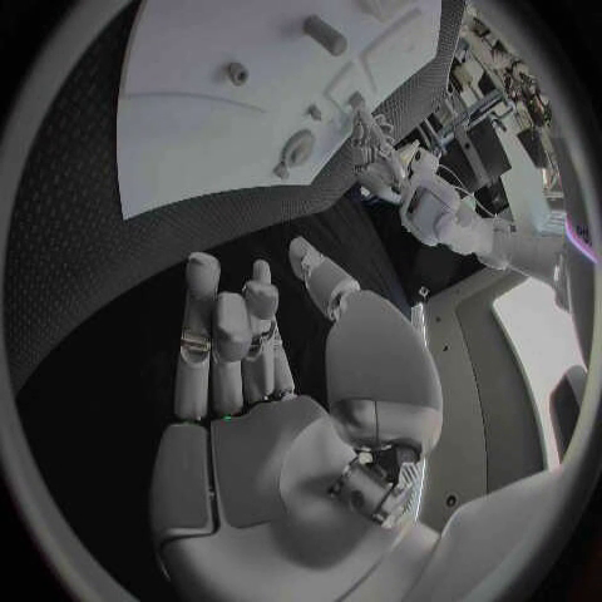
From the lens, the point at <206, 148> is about 132 mm away.
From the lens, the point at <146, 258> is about 183 mm away.
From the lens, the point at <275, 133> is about 179 mm away.
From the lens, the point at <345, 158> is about 394 mm away.
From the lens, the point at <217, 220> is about 260 mm away.
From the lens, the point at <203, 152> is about 134 mm away.
